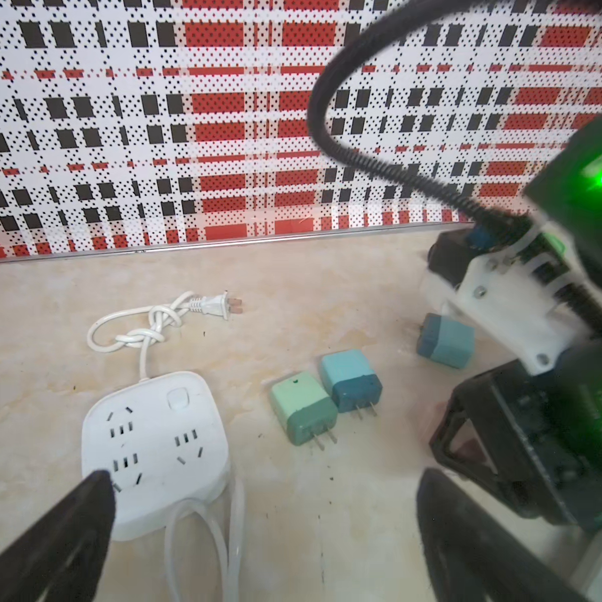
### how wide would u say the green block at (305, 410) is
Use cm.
4.4 cm

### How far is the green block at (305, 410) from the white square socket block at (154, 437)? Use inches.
4.5 in

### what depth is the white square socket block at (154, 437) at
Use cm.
24.5 cm

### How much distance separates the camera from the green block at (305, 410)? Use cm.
26.8 cm

